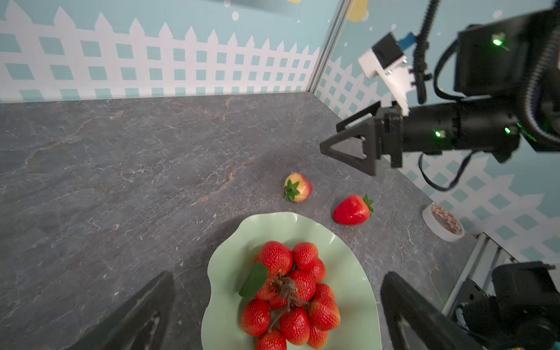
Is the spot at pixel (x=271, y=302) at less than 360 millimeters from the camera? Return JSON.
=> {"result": true}
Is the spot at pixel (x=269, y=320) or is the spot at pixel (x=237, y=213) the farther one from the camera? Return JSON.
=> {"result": "spot at pixel (x=237, y=213)"}
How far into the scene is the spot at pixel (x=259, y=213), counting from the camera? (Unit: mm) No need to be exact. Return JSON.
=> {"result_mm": 406}
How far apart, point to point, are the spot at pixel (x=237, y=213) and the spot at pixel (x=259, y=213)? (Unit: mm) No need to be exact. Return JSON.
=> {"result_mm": 43}
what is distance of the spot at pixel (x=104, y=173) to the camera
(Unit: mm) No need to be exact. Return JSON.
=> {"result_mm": 359}
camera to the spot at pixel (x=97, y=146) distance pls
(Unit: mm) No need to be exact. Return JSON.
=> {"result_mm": 390}
